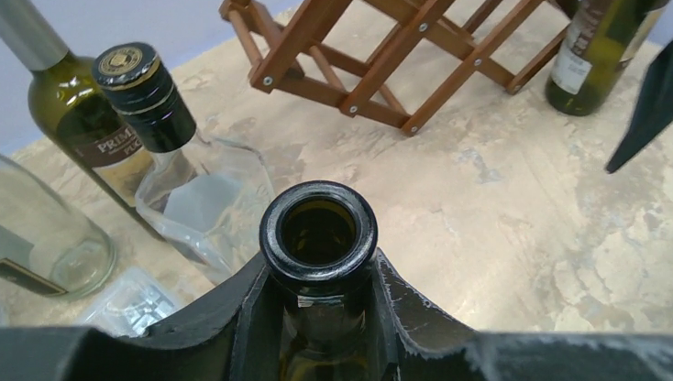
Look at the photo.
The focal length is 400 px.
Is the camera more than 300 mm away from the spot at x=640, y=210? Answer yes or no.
yes
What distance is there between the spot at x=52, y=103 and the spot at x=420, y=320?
~307 mm
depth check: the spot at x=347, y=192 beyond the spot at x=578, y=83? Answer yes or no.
no
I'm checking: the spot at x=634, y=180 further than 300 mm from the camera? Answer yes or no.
yes
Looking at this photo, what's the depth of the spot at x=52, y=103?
Looks like 280 mm.
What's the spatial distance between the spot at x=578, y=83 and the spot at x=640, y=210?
I get 156 mm.
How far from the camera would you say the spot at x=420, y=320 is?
It's roughly 80 mm from the lens.
